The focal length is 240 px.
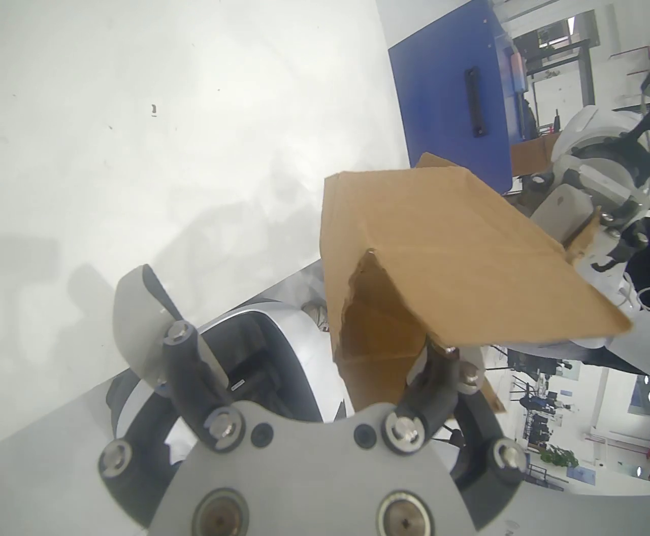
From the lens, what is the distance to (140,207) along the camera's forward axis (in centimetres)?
21.3

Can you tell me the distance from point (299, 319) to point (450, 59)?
74.8 cm

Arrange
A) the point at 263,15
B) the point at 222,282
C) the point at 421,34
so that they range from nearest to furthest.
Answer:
the point at 222,282 < the point at 263,15 < the point at 421,34

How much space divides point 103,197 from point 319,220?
25.1 cm

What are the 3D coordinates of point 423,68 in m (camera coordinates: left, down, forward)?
(-0.247, -0.456, 0.531)

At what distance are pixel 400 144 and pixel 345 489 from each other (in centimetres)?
62.1

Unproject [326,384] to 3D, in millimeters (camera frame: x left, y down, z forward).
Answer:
(-36, 379, 781)

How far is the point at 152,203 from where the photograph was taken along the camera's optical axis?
0.719ft

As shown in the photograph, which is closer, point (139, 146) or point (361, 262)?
point (361, 262)

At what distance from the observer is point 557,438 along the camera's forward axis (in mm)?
4043

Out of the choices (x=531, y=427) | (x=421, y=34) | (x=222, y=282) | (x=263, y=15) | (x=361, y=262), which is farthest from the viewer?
(x=531, y=427)

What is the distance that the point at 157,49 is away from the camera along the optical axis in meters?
0.217

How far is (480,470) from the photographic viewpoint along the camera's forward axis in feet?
0.199

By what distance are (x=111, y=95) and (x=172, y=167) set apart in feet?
0.241

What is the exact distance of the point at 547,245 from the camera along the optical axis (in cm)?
9.3

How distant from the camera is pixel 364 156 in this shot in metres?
0.446

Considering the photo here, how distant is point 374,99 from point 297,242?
0.352 m

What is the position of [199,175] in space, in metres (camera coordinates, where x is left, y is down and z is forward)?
(0.120, -0.095, 0.247)

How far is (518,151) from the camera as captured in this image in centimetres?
59.2

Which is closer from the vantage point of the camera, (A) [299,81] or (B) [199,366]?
(B) [199,366]

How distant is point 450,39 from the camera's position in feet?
1.577

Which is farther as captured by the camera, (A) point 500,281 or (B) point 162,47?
(B) point 162,47

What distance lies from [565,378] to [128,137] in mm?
6268
